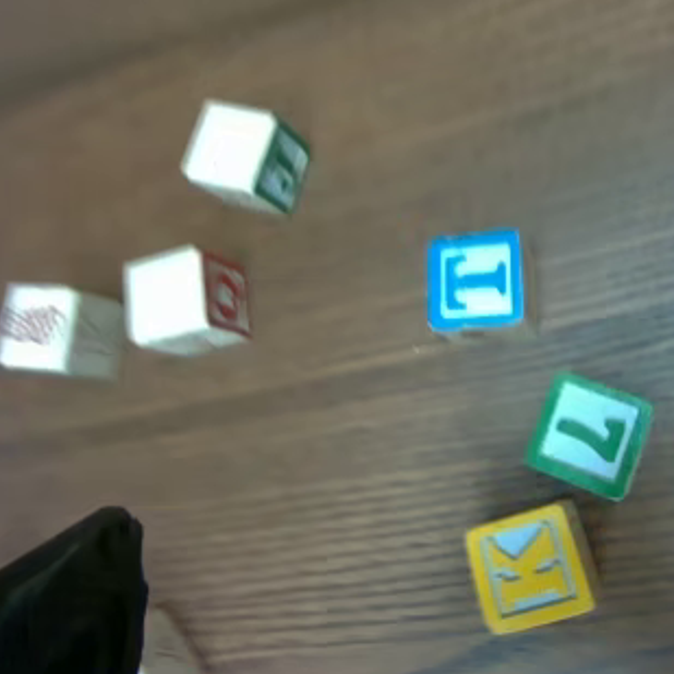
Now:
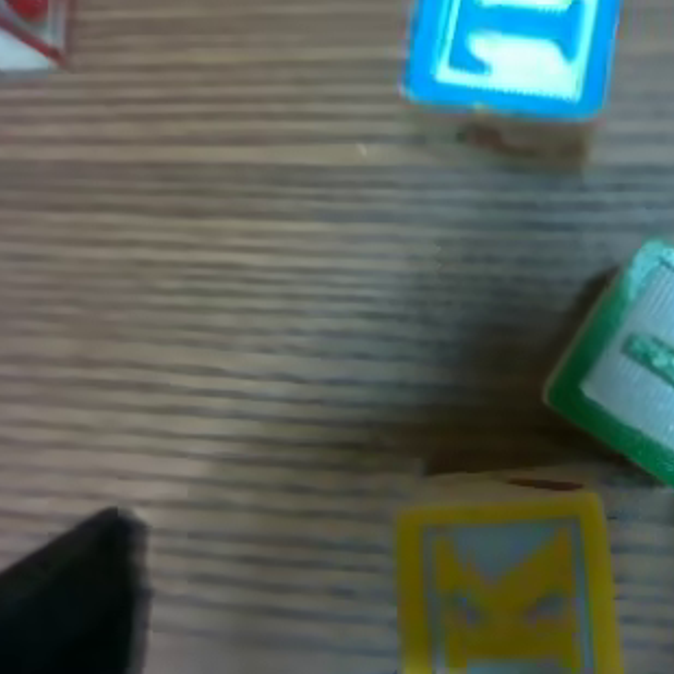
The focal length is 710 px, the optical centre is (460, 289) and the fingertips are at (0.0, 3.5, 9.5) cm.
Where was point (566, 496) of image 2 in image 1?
[544, 508]
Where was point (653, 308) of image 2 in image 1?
[569, 406]
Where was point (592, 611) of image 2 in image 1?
[567, 562]
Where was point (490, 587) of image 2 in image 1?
[517, 562]
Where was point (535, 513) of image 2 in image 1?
[530, 519]
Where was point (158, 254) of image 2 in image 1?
[318, 430]
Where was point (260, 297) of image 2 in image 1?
[377, 442]
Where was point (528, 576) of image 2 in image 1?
[534, 551]
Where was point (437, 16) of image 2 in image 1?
[438, 285]
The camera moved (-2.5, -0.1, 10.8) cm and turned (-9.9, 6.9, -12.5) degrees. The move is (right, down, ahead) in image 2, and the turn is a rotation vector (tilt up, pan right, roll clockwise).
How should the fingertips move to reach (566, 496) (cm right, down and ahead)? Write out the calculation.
Same point in image 1: (544, 508)
Lens distortion: small
With the camera's turn undone = (544, 508) rotated by (9.9, -6.9, 12.5) degrees = (423, 383)
Shift in x = 423 - 566 = -143 px
Pixels from centre = 423 - 460 = -37 px
Depth = (focal length * move right - pixels from centre * move ahead) / shift = (710 * (-2.5) - (-37) * 10.8) / (-143) = (-1775 - (-399.6)) / (-143) = -1375.4 / (-143) = 9.6 cm
Right of the camera = (x - centre x) * depth / focal length = (566 - 460) * 9.6 / 710 = 1.4 cm
Down from the camera = (y - centre y) * depth / focal length = (496 - 289) * 9.6 / 710 = 2.8 cm
Offset = (right, down, depth) - fingertips = (1.4, 2.8, 9.6) - (0.0, 3.5, 9.5) = (1.4, -0.7, 0.1) cm
Between the fingers? yes
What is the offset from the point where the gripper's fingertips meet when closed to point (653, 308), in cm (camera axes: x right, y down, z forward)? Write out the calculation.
Same point in image 1: (569, 406)
Lens distortion: small
With the camera's turn undone = (569, 406) rotated by (9.9, -6.9, 12.5) degrees = (468, 294)
Shift in x = 468 - 653 = -185 px
Pixels from centre = 468 - 460 = 8 px
Depth = (focal length * move right - pixels from centre * move ahead) / shift = (710 * (-2.5) - 8 * 10.8) / (-185) = (-1775 - 86.4) / (-185) = -1861.4 / (-185) = 10.1 cm
Right of the camera = (x - centre x) * depth / focal length = (653 - 460) * 10.1 / 710 = 2.7 cm
Down from the camera = (y - centre y) * depth / focal length = (308 - 289) * 10.1 / 710 = 0.3 cm
Offset = (right, down, depth) - fingertips = (2.7, 0.3, 10.1) - (0.0, 3.5, 9.5) = (2.7, -3.2, 0.6) cm
Between the fingers? no
